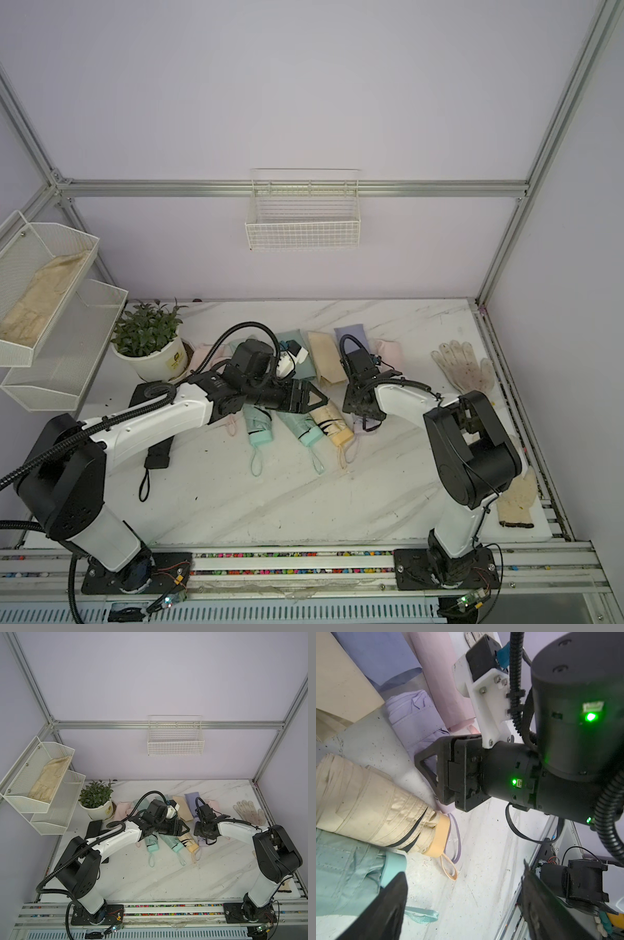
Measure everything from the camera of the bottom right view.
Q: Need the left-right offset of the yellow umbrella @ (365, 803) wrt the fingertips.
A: Left 4 in.
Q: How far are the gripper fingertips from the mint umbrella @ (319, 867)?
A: 5 in.
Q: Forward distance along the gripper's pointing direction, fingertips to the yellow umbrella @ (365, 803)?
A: 3 in.
